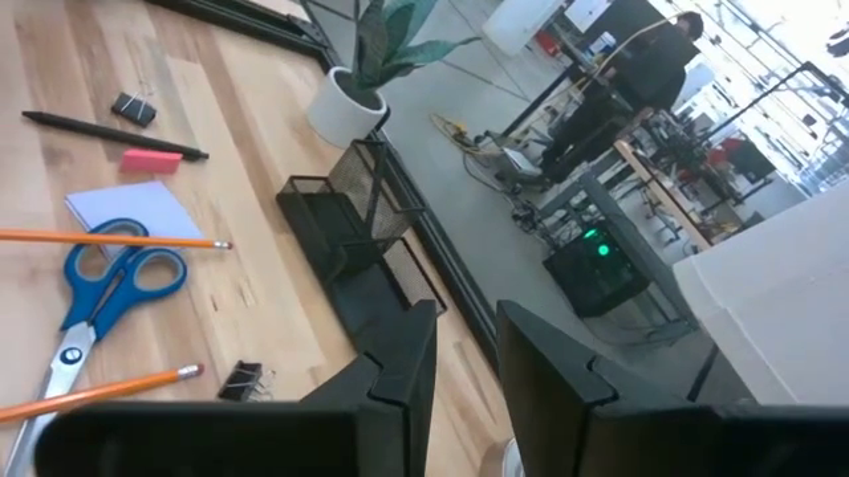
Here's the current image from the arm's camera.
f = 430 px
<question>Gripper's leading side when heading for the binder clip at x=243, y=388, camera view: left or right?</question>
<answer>Left</answer>
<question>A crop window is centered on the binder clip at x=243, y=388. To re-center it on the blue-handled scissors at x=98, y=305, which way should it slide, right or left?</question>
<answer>Left</answer>
